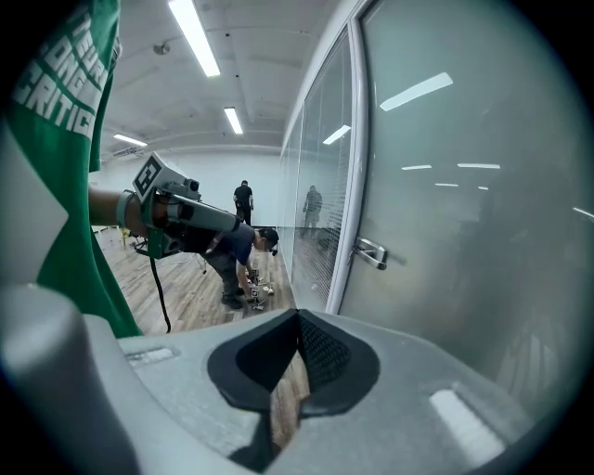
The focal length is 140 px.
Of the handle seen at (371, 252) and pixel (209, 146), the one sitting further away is pixel (209, 146).
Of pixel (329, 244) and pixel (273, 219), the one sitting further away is pixel (273, 219).
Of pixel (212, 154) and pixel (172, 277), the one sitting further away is pixel (212, 154).
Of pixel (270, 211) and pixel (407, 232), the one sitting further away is pixel (270, 211).
